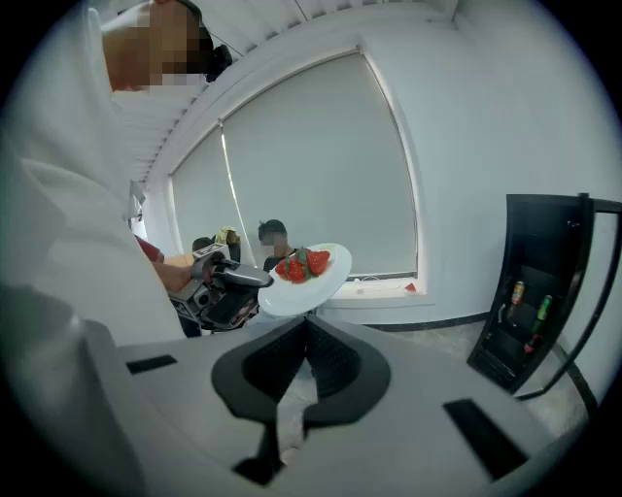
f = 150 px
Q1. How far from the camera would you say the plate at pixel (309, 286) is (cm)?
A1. 19.9 cm

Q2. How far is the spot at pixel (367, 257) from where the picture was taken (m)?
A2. 1.141 m

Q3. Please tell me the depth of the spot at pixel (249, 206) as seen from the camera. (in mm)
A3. 1459 mm

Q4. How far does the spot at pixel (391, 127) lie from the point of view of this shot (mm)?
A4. 792 mm

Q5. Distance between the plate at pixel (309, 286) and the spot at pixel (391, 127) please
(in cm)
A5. 121.7 cm

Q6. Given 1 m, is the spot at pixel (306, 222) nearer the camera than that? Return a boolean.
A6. False

